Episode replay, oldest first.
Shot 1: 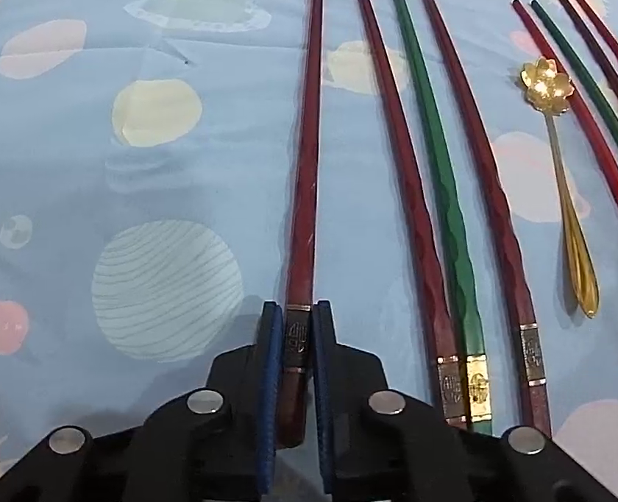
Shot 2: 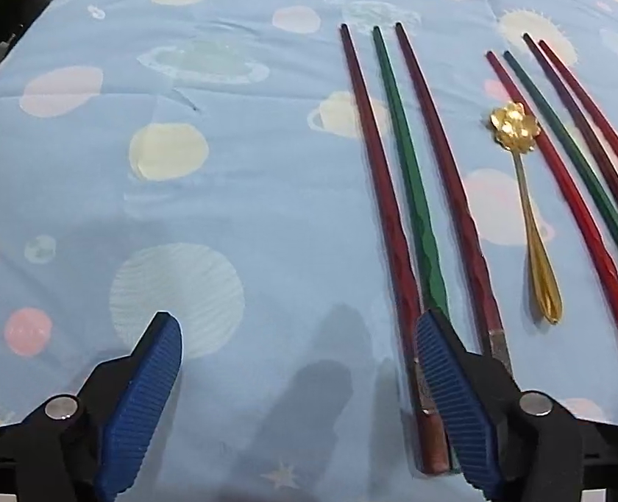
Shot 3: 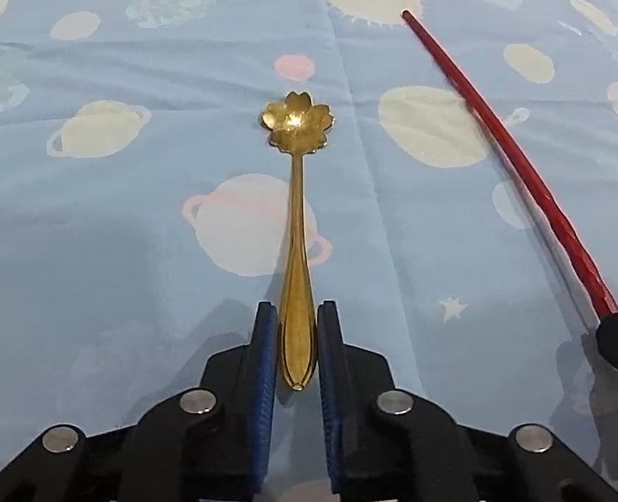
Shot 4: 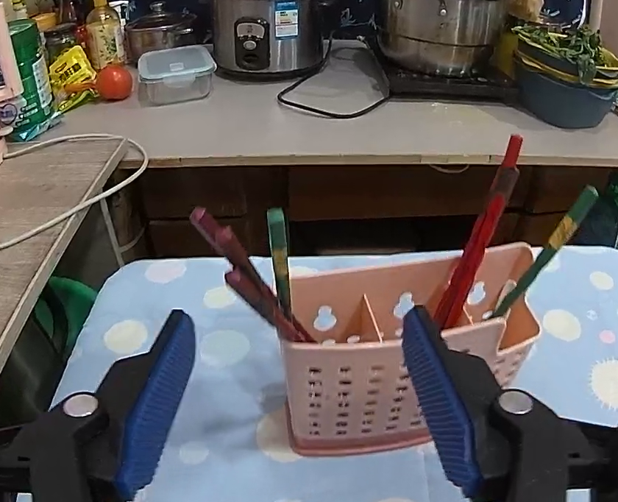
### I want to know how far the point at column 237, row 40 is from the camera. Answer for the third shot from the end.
Its depth is about 23.6 cm.

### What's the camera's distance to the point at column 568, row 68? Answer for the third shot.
The depth is 23.0 cm.

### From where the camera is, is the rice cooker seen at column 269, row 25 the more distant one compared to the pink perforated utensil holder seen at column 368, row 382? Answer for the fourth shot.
Yes.

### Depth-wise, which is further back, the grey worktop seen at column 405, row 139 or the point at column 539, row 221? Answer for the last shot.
The farther one is the point at column 539, row 221.

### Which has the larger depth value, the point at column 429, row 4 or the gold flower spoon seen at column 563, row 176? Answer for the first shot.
The point at column 429, row 4 sits farther back.

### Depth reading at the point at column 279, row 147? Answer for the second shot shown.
I'd say 19.5 cm.

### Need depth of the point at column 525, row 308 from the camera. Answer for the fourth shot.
Close to 31.8 cm.

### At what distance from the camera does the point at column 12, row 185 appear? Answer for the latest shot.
53.0 cm or so.

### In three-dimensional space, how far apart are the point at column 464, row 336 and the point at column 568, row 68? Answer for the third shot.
About 19.4 cm apart.

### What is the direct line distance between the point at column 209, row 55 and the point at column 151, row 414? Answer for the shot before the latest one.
Approximately 17.5 cm.

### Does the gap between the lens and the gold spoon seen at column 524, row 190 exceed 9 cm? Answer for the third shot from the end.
Yes.

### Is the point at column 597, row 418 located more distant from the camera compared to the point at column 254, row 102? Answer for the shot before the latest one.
No.

